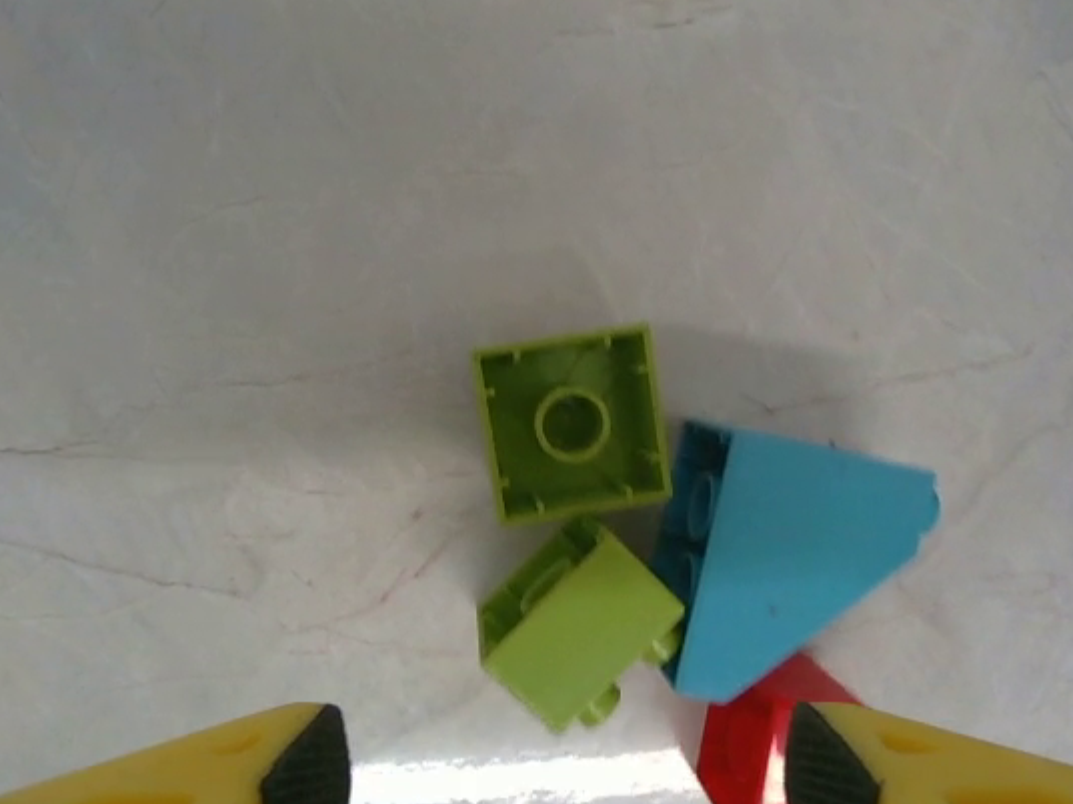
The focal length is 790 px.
Looking from the camera, on which side of the lime green brick at (x=569, y=411) would you find the blue studded plastic brick at (x=783, y=527), right or left?
right
If I drag the lime green brick at (x=569, y=411) straight toward the blue studded plastic brick at (x=783, y=527), which way does it move in the image, left or right?
right
